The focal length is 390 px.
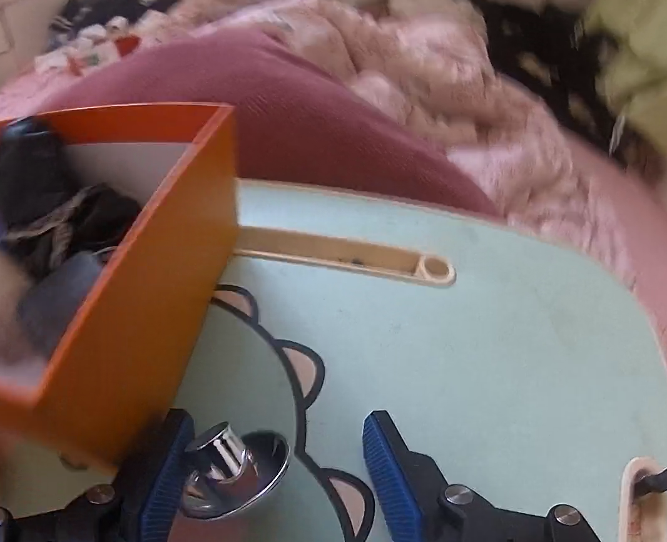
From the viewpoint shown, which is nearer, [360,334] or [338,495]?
[338,495]

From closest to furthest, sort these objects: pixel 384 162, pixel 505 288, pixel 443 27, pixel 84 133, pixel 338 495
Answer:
pixel 338 495 → pixel 84 133 → pixel 505 288 → pixel 384 162 → pixel 443 27

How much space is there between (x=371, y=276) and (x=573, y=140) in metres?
0.816

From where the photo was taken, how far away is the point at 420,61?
48.1 cm

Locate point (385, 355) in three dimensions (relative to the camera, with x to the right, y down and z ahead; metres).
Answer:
(0.021, 0.033, 0.149)

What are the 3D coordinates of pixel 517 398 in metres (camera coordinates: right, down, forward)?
(0.078, 0.050, 0.142)

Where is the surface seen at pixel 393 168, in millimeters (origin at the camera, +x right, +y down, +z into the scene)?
(38, -63, 230)

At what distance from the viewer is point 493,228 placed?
0.720 ft

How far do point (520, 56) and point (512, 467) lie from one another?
1.078 m

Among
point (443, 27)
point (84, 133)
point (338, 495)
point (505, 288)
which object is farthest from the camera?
point (443, 27)

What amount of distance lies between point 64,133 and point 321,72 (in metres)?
0.217

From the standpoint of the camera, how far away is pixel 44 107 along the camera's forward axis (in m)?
0.228

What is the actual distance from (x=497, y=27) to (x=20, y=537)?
3.976 feet

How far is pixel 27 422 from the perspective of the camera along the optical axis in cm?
5.7

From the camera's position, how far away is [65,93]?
0.234 meters

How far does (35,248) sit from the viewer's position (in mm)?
128

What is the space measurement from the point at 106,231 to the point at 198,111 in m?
0.066

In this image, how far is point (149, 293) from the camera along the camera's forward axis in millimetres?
96

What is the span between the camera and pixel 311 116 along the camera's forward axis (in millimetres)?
226

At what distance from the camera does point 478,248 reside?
20.4cm

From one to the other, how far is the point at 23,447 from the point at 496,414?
0.184 m

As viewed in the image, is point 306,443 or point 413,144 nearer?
point 306,443

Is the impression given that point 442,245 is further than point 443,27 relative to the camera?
No
